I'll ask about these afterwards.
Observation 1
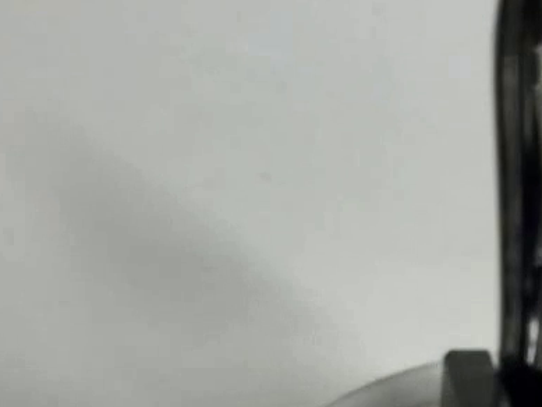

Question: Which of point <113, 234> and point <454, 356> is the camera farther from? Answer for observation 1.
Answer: Point <113, 234>

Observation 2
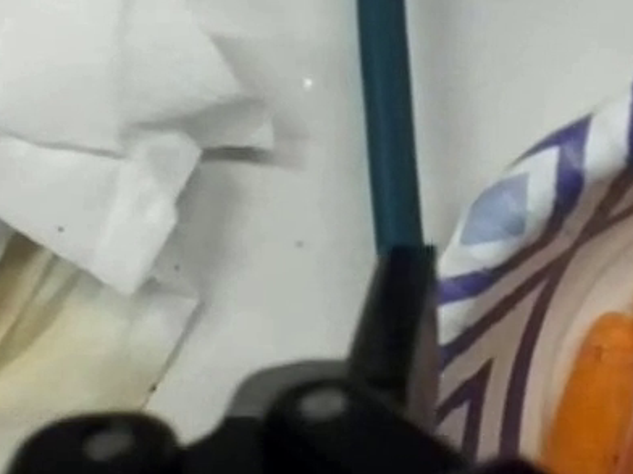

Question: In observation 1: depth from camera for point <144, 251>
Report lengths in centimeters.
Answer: 23.8cm

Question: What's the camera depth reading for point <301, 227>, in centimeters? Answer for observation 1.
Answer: 24.1cm

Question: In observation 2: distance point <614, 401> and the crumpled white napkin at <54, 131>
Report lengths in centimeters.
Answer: 11.0cm

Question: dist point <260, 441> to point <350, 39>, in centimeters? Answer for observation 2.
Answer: 12.1cm

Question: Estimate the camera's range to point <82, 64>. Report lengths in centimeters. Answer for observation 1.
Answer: 23.2cm

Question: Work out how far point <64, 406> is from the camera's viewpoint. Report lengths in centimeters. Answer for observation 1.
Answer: 23.9cm

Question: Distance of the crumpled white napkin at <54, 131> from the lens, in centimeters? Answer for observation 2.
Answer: 21.5cm

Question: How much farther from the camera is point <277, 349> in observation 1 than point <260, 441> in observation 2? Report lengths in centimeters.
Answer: 12.7cm

